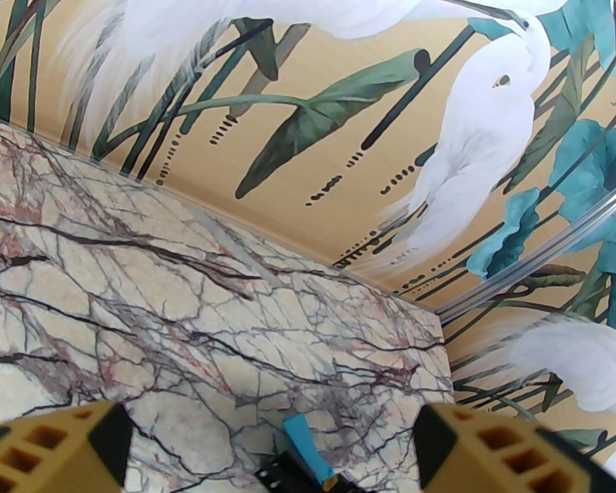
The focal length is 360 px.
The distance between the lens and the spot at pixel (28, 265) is 0.314 m.
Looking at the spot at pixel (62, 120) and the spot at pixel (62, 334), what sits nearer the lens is the spot at pixel (62, 334).
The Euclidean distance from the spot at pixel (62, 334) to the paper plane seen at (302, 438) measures 0.325 m.
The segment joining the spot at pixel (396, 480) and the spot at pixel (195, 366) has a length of 0.415 m.
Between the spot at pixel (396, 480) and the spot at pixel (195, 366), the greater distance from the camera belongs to the spot at pixel (396, 480).
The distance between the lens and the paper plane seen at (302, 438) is 0.428 m.
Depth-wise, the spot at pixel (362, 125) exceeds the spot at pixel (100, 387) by 0.167 m.
